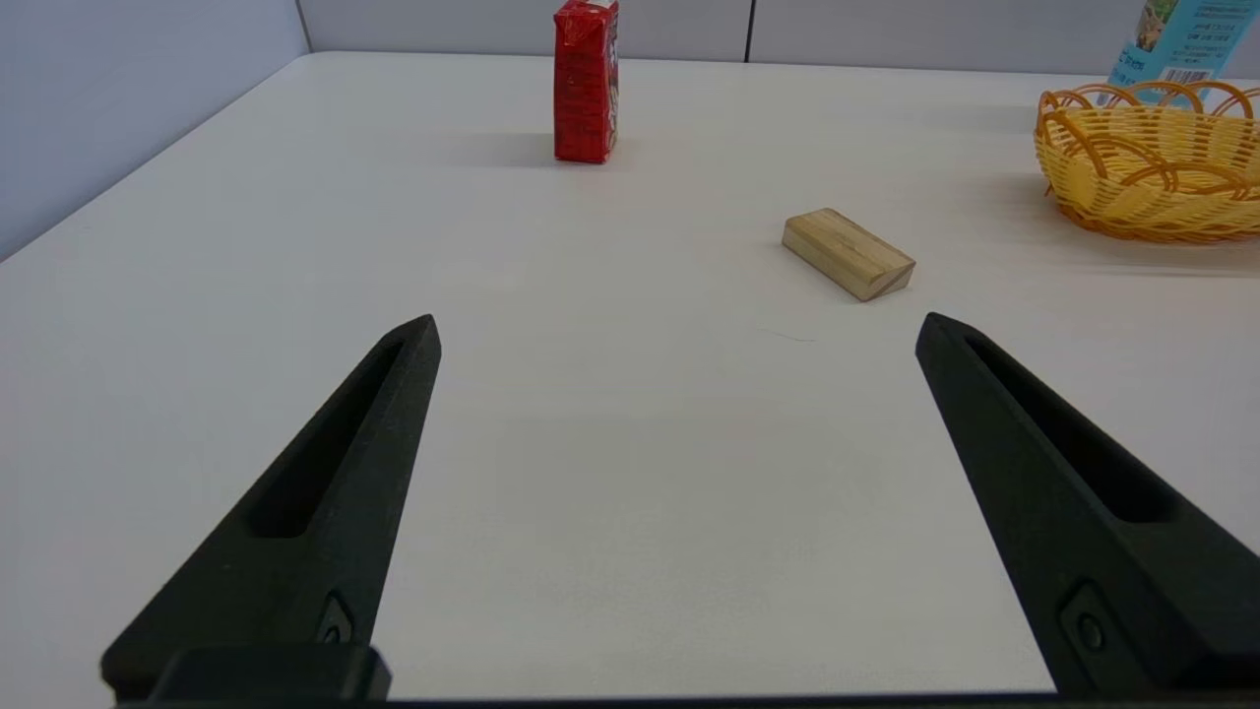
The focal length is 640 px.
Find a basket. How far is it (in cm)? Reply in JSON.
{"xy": [1165, 170], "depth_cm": 33.2}
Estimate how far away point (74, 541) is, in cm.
19.3
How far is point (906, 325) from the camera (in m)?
0.29
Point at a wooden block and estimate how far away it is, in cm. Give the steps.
Position in the image: (838, 247)
Edges: (789, 219), (900, 288)
Apparent size = √((900 - 789)² + (288 - 219)²) = 131 px
Actual size ≈ 6.6 cm
Distance = focal length · actual size / apparent size = 640 · 6.6 / 131 = 32.2 cm
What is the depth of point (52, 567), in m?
0.19
